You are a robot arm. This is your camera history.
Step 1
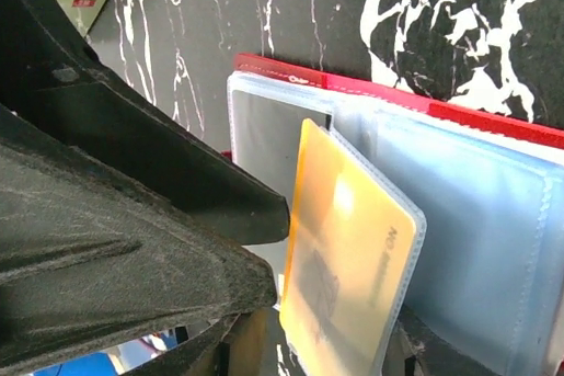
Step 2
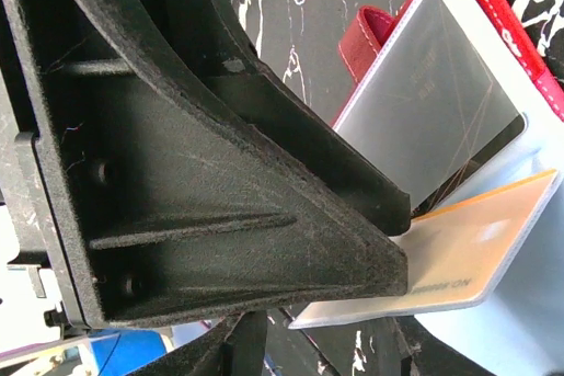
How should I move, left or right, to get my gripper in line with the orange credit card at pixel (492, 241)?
right
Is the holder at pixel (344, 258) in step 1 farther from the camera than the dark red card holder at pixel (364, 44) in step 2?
no
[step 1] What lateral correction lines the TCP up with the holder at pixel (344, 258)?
right: 0.8cm
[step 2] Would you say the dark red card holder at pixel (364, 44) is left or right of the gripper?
right
